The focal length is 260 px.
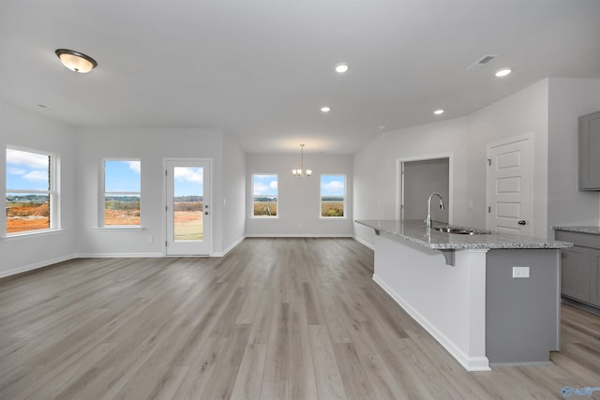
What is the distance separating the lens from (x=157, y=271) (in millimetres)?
4617

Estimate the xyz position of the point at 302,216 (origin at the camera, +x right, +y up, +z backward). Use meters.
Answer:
(0.08, -0.56, -8.70)

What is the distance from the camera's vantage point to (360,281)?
4062 millimetres

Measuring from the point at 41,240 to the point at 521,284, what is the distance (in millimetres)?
7127

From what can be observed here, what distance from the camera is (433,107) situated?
14.3 ft

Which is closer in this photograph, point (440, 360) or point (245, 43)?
point (440, 360)

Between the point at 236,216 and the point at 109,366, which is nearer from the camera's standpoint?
the point at 109,366

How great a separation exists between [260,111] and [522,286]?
412 cm

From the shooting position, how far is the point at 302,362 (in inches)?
80.4

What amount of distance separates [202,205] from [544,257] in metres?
5.49

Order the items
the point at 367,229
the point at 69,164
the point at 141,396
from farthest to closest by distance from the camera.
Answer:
the point at 367,229, the point at 69,164, the point at 141,396

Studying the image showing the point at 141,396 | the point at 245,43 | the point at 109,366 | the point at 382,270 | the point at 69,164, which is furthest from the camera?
the point at 69,164

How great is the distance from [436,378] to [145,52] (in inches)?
155

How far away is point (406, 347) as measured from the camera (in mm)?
2266

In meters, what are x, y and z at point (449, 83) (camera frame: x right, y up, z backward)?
(1.98, 1.54, -3.45)

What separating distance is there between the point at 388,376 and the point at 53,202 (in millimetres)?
6561

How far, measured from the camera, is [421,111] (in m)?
4.58

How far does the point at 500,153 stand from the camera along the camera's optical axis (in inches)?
161

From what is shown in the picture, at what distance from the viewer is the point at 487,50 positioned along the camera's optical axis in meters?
2.65

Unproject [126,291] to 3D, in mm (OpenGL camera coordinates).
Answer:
(-2413, -1275, -3605)

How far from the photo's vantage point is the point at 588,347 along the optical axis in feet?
7.47

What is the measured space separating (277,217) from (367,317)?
6.04 m

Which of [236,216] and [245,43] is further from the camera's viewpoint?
[236,216]
